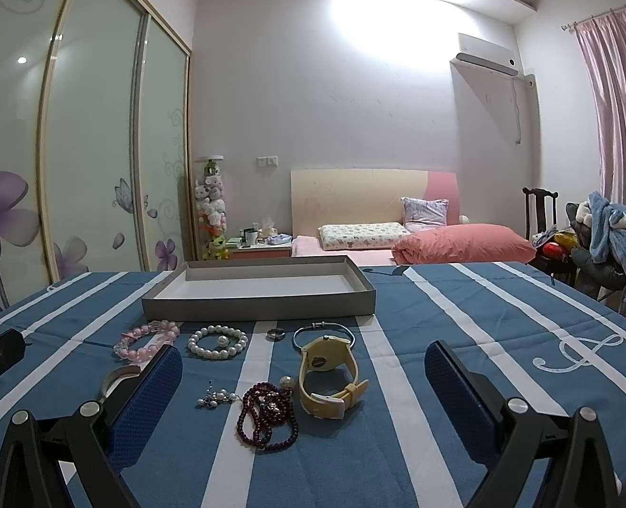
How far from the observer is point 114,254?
1.289 metres

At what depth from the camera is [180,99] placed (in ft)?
6.643

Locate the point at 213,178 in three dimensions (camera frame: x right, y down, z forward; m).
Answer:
(-0.773, -0.596, 2.145)

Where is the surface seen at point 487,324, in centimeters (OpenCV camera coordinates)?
(23.1, 9.1, 33.1)

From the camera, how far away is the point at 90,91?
3.085ft

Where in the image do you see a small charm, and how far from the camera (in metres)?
(214, 398), 0.218 metres

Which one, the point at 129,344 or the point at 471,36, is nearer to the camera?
the point at 129,344

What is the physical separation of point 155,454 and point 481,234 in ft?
4.993

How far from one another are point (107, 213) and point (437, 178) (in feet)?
8.048

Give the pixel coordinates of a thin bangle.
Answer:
(352, 338)

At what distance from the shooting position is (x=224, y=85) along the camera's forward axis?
216.5 centimetres

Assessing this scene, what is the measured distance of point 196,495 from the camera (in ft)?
0.404

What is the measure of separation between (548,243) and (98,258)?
2.939 m

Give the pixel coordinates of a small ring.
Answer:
[276, 333]

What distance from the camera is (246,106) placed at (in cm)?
222.0

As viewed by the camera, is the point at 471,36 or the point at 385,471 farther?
the point at 471,36

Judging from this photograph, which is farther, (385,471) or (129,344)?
(129,344)

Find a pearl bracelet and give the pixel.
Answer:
(217, 343)

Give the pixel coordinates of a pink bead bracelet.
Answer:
(145, 340)

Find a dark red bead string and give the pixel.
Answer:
[266,416]

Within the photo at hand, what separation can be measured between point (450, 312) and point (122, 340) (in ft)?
1.419

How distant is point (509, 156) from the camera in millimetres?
2382

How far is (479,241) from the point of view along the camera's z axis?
125.9 cm
